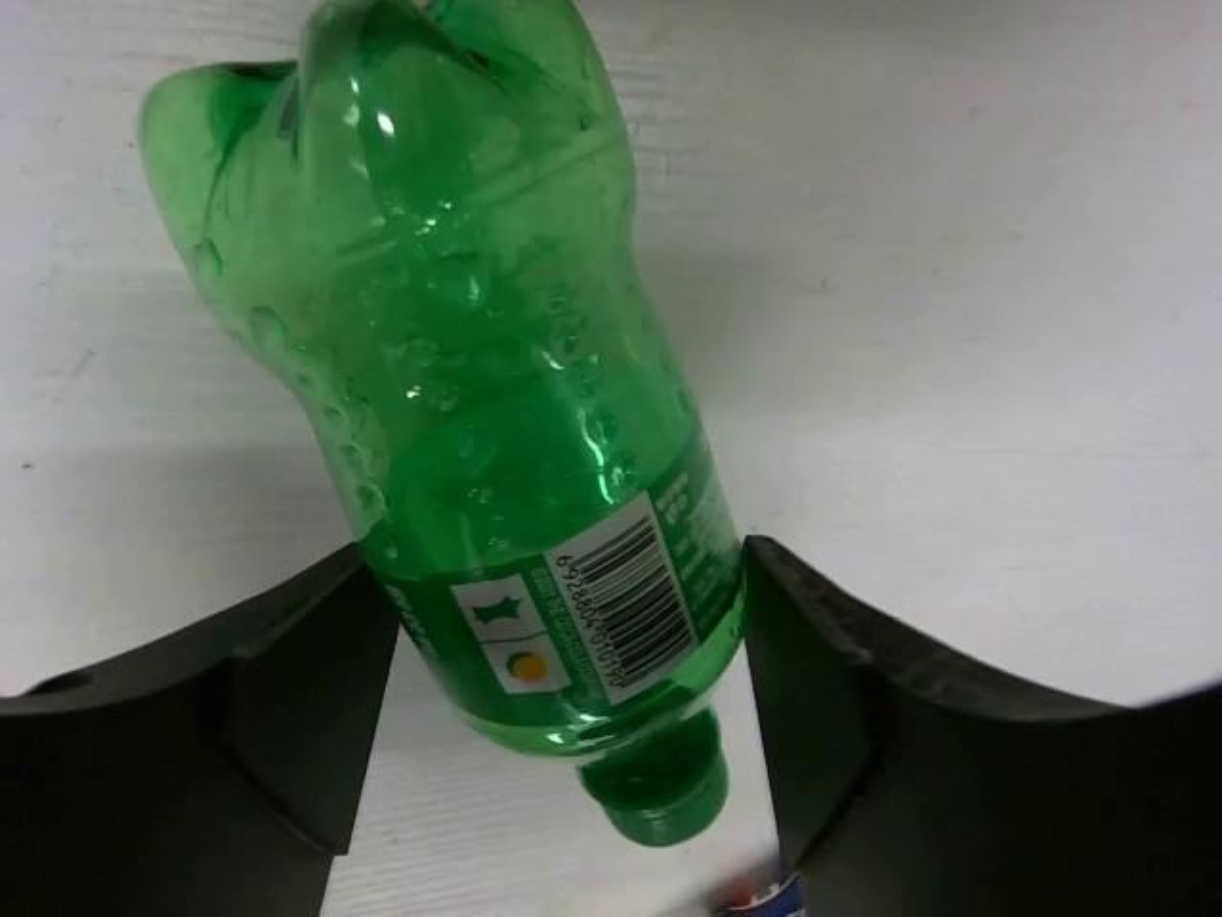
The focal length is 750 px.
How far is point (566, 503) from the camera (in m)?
0.105
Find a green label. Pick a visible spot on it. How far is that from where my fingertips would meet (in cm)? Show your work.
Where the fingertips would meet: pixel (569, 550), depth ≈ 14.9 cm
Green label: pixel (579, 625), depth ≈ 11.1 cm
Ahead = object depth − fingertip depth = 11.1 − 14.9 = -3.8 cm
Right of the fingertips ≈ 0.3 cm
Down from the fingertips ≈ 0.7 cm
Total distance = √(ahead² + right² + down²) = √((-3.8)² + 0.3² + 0.7²) = 3.9 cm
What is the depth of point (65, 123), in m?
0.118
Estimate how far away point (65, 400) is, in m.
0.135
